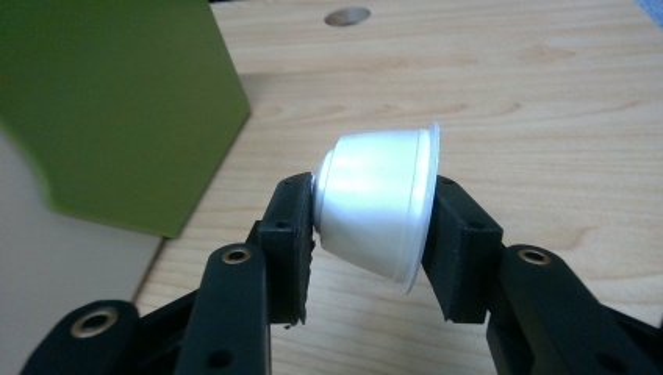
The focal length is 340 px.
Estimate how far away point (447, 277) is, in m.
0.078
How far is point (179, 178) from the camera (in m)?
0.190
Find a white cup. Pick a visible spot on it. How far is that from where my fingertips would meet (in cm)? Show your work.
Where the fingertips would meet: pixel (357, 207), depth ≈ 11.2 cm
White cup: pixel (374, 183), depth ≈ 8.8 cm
Ahead = object depth − fingertip depth = 8.8 − 11.2 = -2.4 cm
Right of the fingertips ≈ 0.2 cm
Down from the fingertips ≈ -0.7 cm
Straight-line distance = √(ahead² + right² + down²) = √((-2.4)² + 0.2² + (-0.7)²) = 2.5 cm
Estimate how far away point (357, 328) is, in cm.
14.3
